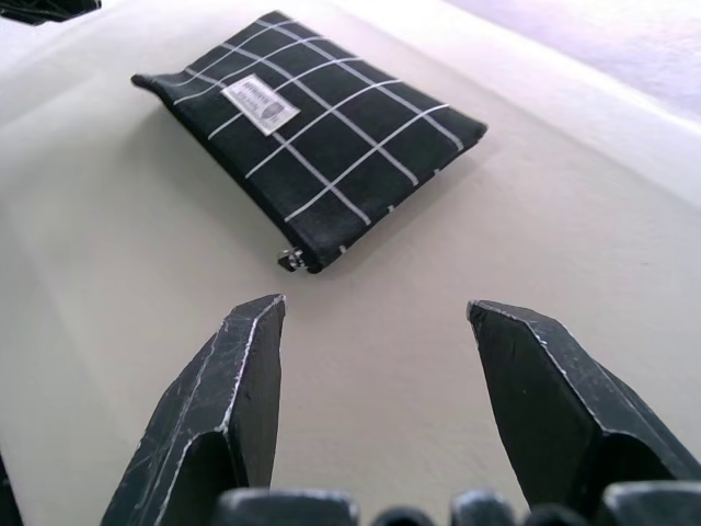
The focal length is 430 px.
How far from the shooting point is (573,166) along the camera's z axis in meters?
0.230

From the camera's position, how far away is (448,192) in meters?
0.235

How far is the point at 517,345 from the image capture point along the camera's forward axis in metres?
0.078

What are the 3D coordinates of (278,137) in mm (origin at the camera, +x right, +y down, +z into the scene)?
(-36, -68, 235)

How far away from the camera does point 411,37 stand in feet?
0.980

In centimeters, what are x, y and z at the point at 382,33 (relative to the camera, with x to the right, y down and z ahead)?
(2.7, -16.3, 30.5)

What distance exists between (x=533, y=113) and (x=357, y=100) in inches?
4.10

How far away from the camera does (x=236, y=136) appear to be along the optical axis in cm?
24.1

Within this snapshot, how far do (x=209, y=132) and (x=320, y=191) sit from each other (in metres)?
0.083

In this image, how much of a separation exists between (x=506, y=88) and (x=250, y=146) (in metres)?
0.160

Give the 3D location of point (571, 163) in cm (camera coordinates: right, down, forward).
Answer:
(12.2, -5.3, 23.1)

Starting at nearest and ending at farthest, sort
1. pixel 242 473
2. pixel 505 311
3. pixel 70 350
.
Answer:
pixel 242 473 < pixel 505 311 < pixel 70 350

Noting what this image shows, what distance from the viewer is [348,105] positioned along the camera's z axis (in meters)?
0.241

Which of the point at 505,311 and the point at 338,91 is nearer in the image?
the point at 505,311

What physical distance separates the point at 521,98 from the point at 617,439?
24.6 cm

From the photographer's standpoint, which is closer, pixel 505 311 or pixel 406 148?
pixel 505 311

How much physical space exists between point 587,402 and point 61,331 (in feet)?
0.742

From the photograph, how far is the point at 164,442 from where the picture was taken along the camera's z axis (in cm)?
5.7

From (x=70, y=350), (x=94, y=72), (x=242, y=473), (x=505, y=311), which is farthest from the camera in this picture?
(x=94, y=72)

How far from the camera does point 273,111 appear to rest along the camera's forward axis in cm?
24.6

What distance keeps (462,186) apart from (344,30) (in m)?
0.162

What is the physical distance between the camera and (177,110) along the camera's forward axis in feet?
0.858
